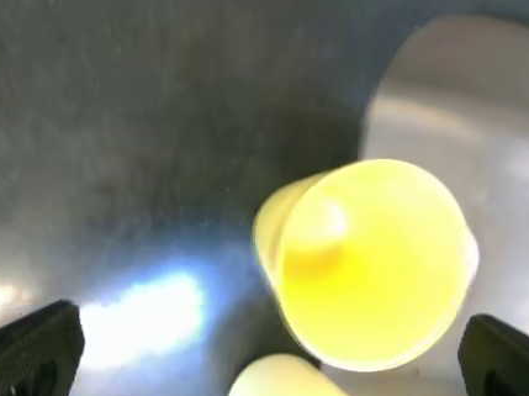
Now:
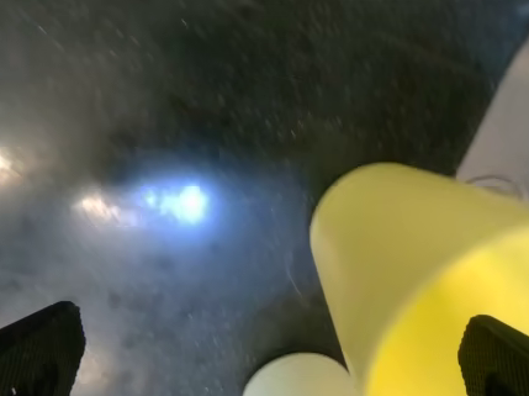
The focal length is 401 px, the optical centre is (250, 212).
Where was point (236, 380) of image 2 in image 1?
[219, 392]
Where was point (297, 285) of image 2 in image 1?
[255, 293]
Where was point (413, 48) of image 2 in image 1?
[299, 103]
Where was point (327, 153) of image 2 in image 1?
[255, 182]
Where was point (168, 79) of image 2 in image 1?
[131, 143]
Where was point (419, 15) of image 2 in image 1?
[297, 82]
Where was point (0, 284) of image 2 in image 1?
hidden
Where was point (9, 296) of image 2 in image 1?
hidden
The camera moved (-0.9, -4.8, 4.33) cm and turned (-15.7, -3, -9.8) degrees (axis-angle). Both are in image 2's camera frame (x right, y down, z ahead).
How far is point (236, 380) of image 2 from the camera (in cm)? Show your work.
Match in image 1: (219, 392)
Lens distortion: small
With the camera's turn undone = (219, 392) rotated by (15.7, 3, 9.8) degrees = (223, 266)
Shift in y = 266 - 380 = -114 px
Pixels from centre = 266 - 212 = 54 px
Depth = (focal length · move down - pixels from centre · move ahead) / shift = (401 · (-4.8) - 54 · 4.33) / (-114) = (-1924.8 - 233.82) / (-114) = -2158.62 / (-114) = 18.9 cm
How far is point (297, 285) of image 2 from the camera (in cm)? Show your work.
Match in image 1: (255, 293)
Lens distortion: small
With the camera's turn undone = (255, 293) rotated by (15.7, 3, 9.8) degrees = (271, 184)
Shift in y = 184 - 285 = -101 px
Pixels from centre = 184 - 212 = -28 px
Depth = (focal length · move down - pixels from centre · move ahead) / shift = (401 · (-4.8) - (-28) · 4.33) / (-101) = (-1924.8 - (-121.24)) / (-101) = -1803.56 / (-101) = 17.9 cm
